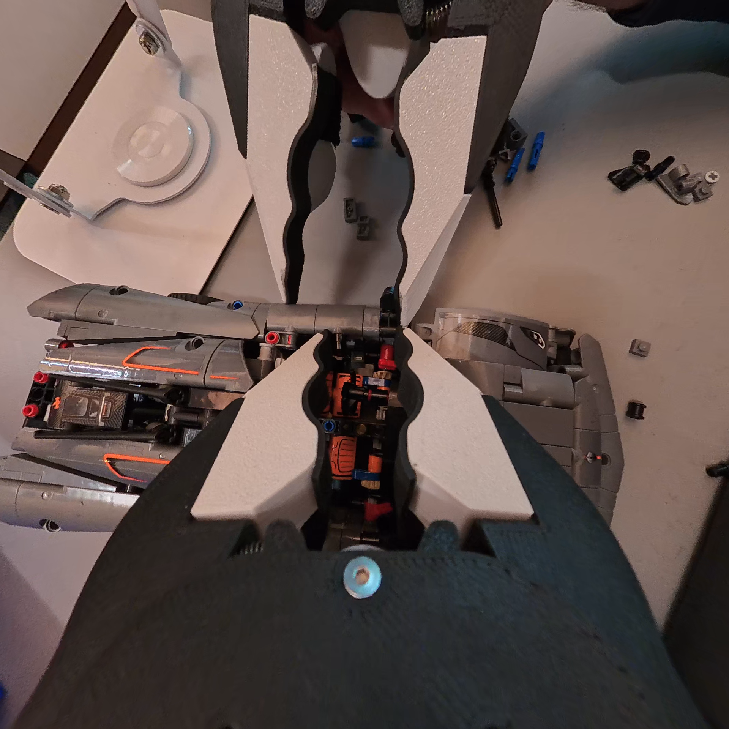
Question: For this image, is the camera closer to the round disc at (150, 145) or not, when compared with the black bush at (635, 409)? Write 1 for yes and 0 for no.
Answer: 0

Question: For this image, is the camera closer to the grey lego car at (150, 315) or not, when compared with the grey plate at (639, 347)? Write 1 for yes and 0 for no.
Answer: 1

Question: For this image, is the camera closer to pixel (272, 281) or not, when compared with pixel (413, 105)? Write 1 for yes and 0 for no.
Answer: 0

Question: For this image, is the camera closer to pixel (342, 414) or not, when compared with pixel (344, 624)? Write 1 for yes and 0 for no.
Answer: 0

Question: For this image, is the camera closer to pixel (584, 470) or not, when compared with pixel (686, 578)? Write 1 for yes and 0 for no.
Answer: 1

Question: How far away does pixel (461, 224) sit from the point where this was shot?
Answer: ~199 mm

